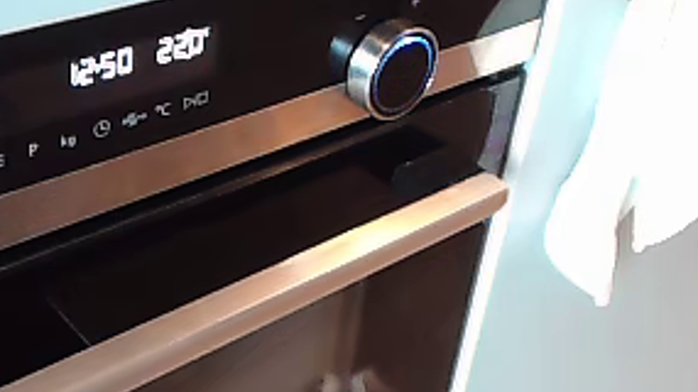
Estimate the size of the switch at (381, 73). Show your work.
Actual span ≈ 5.0 cm
Edges: (378, 119), (385, 21)
Span in the image = √((385 - 378)² + (119 - 21)²) = 98 px
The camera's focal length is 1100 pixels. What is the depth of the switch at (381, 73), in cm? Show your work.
Distance = focal length × actual span / span in the image = 1100 × 5.0 / 98 = 56.1 cm
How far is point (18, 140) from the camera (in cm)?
42.7
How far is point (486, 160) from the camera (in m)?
0.66
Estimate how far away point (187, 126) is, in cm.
48.5
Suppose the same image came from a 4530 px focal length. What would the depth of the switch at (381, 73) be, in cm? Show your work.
Distance = focal length × actual span / span in the image = 4530 × 5.0 / 98 = 231.1 cm
